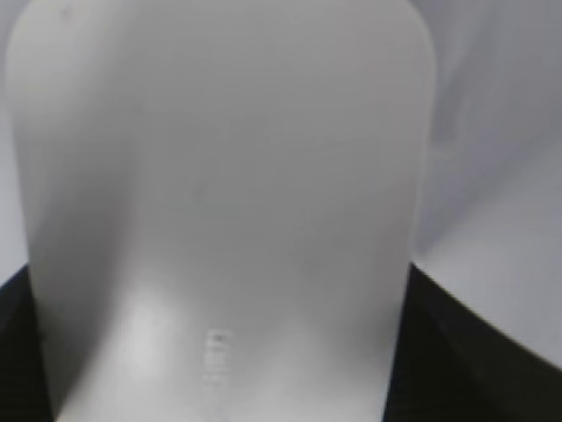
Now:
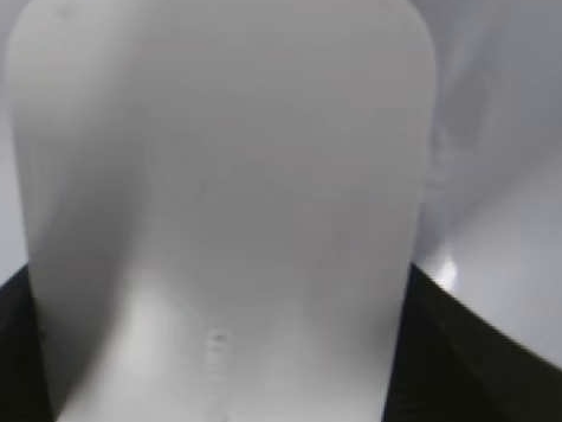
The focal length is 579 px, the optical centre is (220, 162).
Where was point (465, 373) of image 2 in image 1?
on the gripper
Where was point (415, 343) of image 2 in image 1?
on the gripper
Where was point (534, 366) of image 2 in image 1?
on the gripper
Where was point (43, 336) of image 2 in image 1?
on the gripper
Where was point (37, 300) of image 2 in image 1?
on the gripper
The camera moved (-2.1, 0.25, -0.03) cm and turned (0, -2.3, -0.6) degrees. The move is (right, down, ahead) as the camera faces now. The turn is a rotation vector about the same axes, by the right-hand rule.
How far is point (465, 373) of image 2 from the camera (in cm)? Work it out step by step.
Match in image 1: it moves with the camera, so can't triangulate
Estimated depth ≈ 7.4 cm
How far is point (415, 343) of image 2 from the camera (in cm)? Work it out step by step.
Match in image 1: it moves with the camera, so can't triangulate
Estimated depth ≈ 8.9 cm
